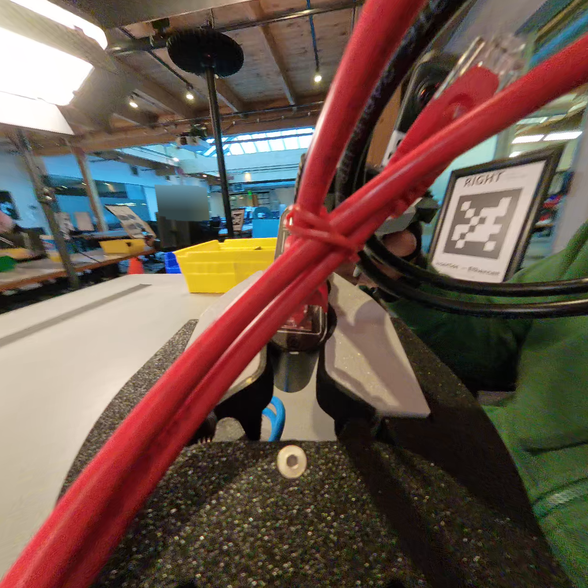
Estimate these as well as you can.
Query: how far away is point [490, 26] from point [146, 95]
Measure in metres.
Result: about 5.234 metres
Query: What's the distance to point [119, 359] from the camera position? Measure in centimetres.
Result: about 33.8 centimetres
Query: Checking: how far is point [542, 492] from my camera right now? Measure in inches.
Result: about 7.3 inches
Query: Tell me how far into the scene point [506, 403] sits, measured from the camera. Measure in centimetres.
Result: about 29.1 centimetres
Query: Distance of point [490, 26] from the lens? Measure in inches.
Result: about 92.1 inches
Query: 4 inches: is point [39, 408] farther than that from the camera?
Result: yes
